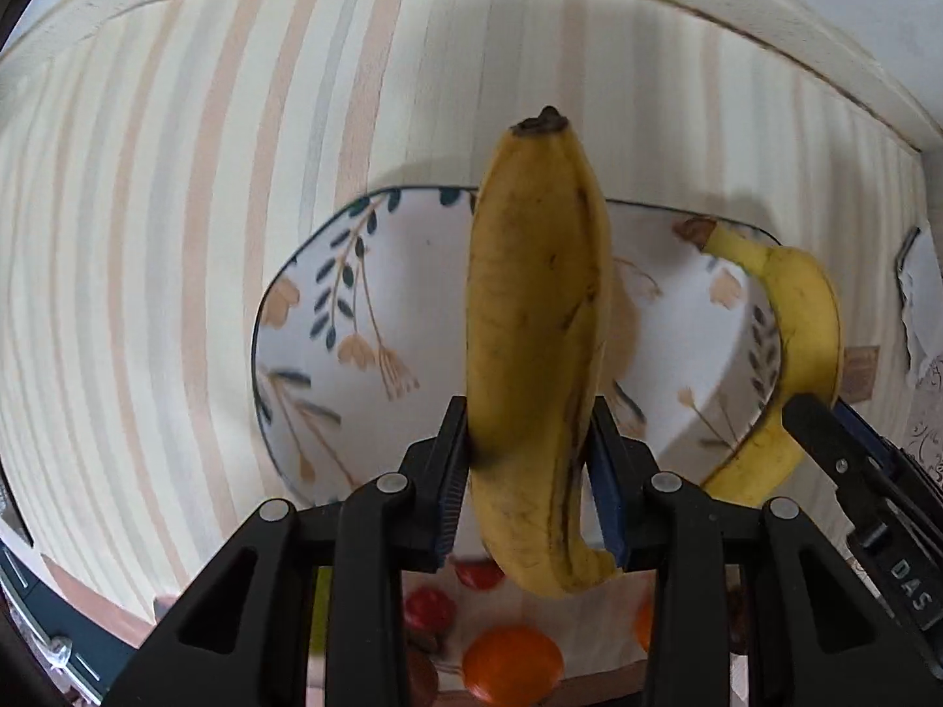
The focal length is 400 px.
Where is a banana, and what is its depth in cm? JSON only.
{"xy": [538, 261], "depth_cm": 7.4}
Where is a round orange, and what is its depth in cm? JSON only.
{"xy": [643, 617], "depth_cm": 21.3}
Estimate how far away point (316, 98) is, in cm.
14.8
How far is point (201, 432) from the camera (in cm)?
14.7
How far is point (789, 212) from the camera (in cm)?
20.8
